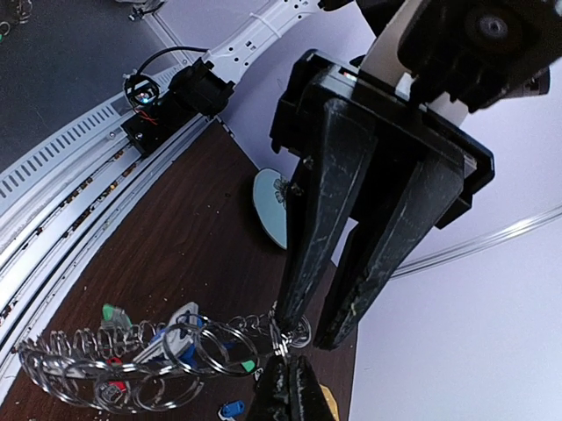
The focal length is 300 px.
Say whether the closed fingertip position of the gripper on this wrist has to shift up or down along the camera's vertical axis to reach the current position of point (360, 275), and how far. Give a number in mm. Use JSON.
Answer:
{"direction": "up", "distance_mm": 33}

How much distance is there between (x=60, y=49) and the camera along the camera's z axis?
33.5 cm

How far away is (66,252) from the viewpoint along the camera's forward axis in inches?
11.35

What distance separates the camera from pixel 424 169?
9.9cm

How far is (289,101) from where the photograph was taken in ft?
0.391

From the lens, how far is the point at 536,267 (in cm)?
60.7

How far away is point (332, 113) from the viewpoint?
101 millimetres

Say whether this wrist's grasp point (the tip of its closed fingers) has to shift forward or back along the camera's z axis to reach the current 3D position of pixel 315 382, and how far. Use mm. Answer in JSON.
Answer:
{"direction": "back", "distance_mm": 20}

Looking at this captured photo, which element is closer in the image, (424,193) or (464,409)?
(424,193)

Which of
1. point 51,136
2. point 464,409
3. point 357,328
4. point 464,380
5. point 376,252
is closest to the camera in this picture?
point 376,252

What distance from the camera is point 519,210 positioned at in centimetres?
68.9

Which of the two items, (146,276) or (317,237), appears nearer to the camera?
(317,237)

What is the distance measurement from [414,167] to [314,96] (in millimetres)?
45

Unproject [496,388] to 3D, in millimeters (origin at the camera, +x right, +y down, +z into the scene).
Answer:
(480, 412, 470)

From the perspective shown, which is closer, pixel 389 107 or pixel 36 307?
pixel 389 107

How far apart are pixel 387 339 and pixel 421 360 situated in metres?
0.130

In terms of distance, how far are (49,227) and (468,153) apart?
0.400m

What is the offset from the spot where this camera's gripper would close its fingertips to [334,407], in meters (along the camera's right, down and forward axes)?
(0.109, 0.396, 0.471)

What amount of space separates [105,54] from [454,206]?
0.560 m

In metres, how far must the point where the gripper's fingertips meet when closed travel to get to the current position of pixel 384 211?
0.064

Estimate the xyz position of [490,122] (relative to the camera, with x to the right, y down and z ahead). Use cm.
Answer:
(48.5, -20.2, 57.0)

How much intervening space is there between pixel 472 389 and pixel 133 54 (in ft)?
3.361

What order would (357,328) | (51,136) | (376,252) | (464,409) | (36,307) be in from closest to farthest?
(376,252) < (36,307) < (51,136) < (464,409) < (357,328)

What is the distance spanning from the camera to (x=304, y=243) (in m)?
0.095

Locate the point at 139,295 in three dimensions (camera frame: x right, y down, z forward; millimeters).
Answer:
(-193, 116, 352)

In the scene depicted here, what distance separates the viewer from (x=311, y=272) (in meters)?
0.093

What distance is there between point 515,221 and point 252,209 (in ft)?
2.524
